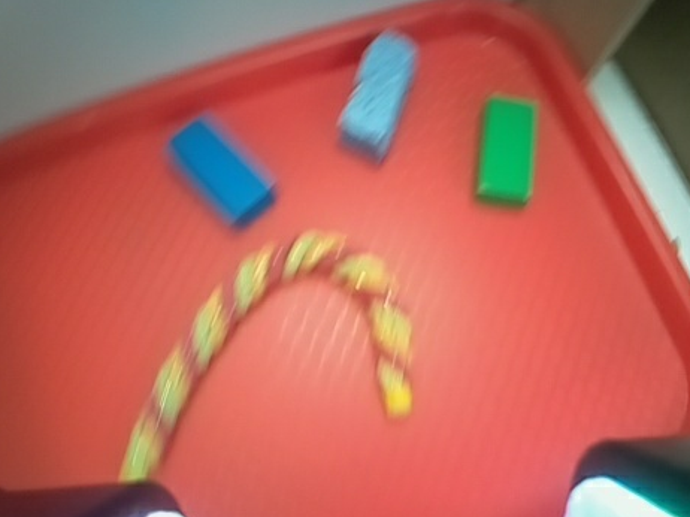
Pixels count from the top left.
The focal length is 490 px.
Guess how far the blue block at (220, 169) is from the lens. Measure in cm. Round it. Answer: It's about 26 cm away.
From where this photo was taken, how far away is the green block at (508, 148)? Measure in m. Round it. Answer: About 0.27 m.
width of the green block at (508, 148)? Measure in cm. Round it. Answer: Around 3 cm, I'd say.
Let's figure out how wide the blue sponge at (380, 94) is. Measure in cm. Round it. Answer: Around 3 cm across.
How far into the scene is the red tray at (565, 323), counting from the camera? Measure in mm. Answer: Around 267 mm.
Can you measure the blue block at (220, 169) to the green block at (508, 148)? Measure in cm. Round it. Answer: It comes to 16 cm.
